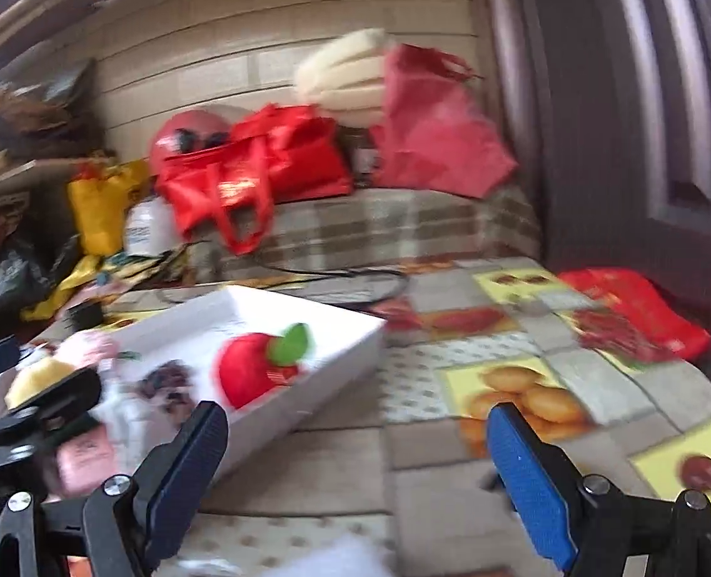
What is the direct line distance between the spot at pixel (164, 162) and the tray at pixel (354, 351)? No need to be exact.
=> approx. 72cm
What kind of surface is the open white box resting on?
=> A table with a patchwork-patterned cover
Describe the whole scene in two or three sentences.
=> A gripper with blue-padded fingers faces a cluttered indoor table with a patterned cover, where an open white box holds a red, fruit-like object with a green leaf. Behind the table, red and pinkish bags rest on a plaid-covered seat against a light wall. A dark panelled door or cabinet stands on the right, and more bags and clutter are on the left.
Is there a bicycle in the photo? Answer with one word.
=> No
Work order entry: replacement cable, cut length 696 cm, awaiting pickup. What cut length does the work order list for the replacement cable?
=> The work order lists a cut length of 696 cm.
